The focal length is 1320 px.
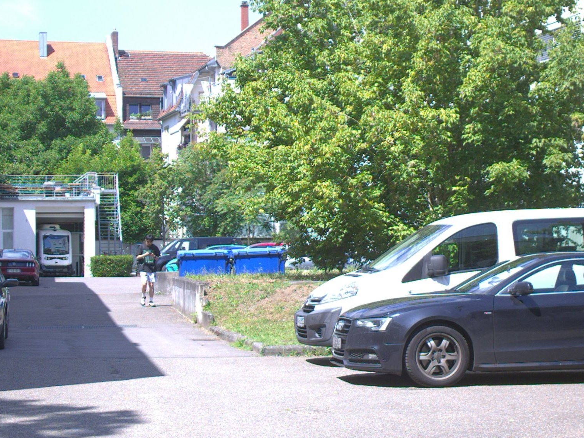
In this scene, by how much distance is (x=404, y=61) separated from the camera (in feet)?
80.2

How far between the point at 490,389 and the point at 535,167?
10.3 meters

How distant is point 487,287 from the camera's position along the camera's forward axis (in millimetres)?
14816

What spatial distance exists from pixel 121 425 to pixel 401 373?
3.50m

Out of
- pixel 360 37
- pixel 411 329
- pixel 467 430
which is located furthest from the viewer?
pixel 360 37

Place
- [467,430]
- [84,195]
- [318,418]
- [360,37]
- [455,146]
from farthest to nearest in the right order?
[84,195] → [360,37] → [455,146] → [318,418] → [467,430]

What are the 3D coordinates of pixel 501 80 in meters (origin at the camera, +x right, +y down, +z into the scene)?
(3.64, -2.39, 23.16)

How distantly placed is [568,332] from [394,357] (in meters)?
1.78

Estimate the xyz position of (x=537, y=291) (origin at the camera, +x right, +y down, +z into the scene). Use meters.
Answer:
(2.48, 0.73, 13.47)

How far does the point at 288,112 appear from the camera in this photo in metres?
27.7

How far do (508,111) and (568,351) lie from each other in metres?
11.3

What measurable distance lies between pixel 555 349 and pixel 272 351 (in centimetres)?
544

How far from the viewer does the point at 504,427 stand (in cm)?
1044

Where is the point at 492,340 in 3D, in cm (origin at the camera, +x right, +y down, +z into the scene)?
(201, 121, 1333)

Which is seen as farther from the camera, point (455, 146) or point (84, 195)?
point (84, 195)

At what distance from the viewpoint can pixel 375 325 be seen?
13.6 meters

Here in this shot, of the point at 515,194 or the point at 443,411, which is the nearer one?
the point at 443,411

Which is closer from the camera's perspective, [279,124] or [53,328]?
[53,328]

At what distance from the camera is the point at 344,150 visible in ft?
75.9

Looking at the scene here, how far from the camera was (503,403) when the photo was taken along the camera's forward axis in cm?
1245

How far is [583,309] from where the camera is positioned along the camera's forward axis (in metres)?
13.4

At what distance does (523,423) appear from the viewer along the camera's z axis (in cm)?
1064

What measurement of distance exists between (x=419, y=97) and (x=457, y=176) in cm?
267
